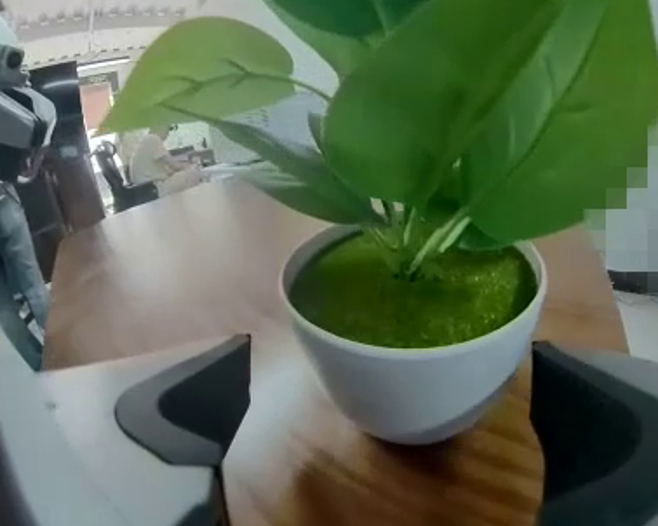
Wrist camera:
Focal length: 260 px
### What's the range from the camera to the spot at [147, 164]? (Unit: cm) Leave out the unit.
226.1

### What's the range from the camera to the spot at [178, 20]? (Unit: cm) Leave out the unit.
284.4

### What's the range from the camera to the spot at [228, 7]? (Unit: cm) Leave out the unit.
217.3

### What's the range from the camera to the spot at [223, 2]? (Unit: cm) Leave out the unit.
219.2

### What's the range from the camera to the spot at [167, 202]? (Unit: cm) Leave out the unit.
67.8

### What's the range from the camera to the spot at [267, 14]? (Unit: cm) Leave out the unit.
187.1

